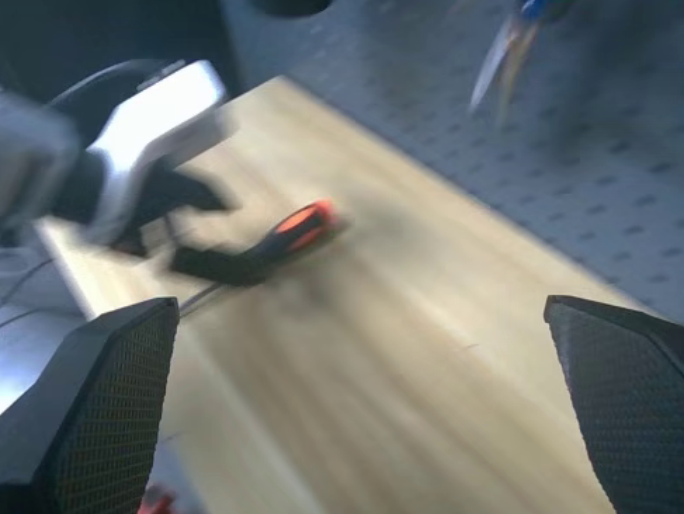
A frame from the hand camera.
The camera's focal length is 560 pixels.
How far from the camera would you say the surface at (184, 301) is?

It's roughly 16.2 inches from the lens.

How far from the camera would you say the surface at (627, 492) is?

It's roughly 3.2 inches from the lens.

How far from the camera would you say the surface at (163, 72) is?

It's roughly 12.6 inches from the lens.

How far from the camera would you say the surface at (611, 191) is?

It's roughly 13.2 inches from the lens.

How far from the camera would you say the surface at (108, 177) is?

It's roughly 11.3 inches from the lens.

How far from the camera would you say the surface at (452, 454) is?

It's roughly 12.4 inches from the lens.

